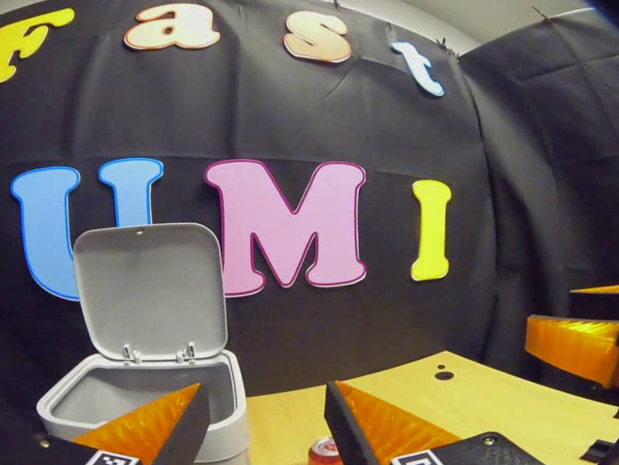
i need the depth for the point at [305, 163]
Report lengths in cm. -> about 65.2 centimetres
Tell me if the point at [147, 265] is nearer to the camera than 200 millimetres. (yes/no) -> no
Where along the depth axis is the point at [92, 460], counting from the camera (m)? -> about 0.047 metres
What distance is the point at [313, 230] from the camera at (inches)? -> about 25.7 inches
